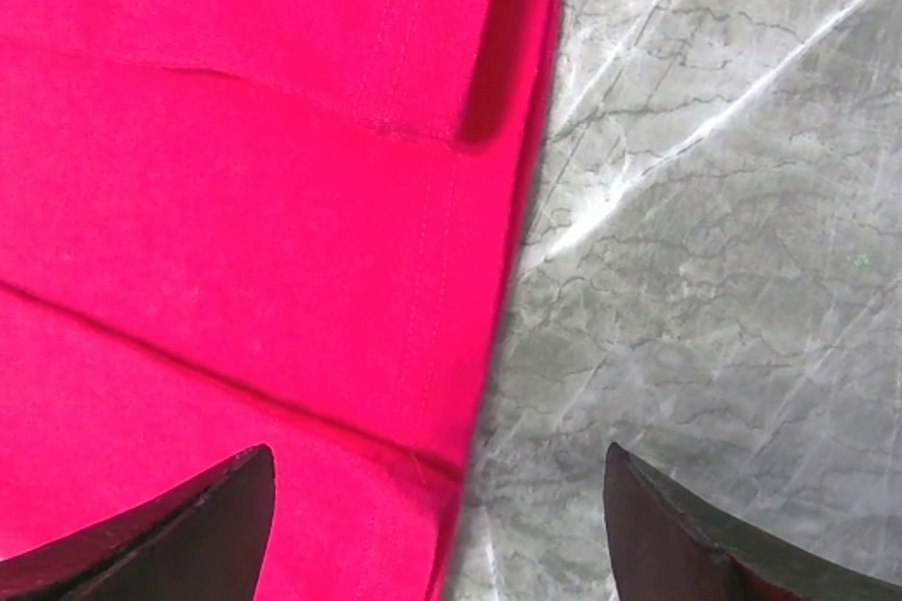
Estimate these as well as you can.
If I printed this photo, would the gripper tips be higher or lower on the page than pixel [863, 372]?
The gripper tips are lower in the photo.
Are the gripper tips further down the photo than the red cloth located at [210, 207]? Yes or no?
Yes.
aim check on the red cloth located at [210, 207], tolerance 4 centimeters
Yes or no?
No.
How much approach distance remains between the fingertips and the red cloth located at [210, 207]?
Looks like 7.0 centimeters.
